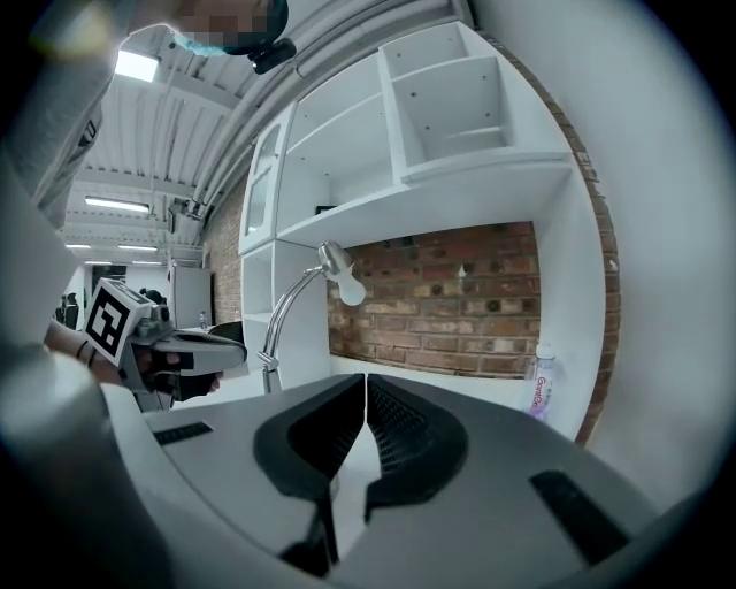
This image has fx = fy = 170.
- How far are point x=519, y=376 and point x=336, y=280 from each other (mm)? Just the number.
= 587
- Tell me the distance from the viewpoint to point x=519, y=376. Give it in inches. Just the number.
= 15.4
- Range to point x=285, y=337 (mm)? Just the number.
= 501
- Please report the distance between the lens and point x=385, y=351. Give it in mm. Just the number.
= 630
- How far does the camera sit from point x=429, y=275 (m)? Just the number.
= 0.547
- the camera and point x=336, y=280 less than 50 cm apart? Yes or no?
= Yes.
